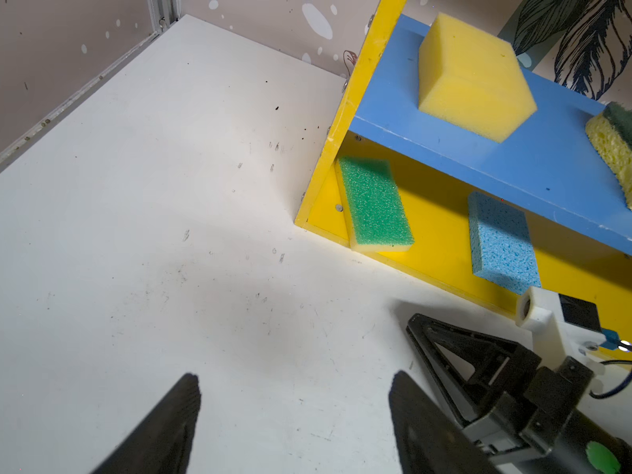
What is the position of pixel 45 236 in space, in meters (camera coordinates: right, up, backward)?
(-0.244, 0.000, -0.219)

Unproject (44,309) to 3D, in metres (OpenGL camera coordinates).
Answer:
(-0.218, -0.055, -0.195)

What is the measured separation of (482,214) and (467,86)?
0.714 ft

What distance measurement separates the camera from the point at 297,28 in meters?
0.466

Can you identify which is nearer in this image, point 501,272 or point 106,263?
point 106,263

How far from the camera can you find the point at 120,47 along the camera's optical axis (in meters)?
0.406

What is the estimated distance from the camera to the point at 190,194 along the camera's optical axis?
0.923 feet

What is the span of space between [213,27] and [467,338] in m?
0.565

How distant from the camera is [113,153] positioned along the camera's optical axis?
0.909 ft

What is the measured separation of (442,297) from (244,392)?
23.1 cm

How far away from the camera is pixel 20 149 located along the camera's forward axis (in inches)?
11.62

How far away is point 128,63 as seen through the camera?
0.352 metres

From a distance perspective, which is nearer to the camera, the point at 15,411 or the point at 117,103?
the point at 15,411

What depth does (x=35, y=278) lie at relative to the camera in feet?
0.666

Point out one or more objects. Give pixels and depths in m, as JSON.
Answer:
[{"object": "green sponge", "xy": [373, 201], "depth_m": 0.310}, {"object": "low blue sponge", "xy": [501, 238], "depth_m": 0.350}]

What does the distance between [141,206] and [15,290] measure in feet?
0.373

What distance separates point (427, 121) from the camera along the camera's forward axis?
207mm

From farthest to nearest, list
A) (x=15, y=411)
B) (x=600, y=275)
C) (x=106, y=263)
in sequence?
(x=600, y=275), (x=106, y=263), (x=15, y=411)
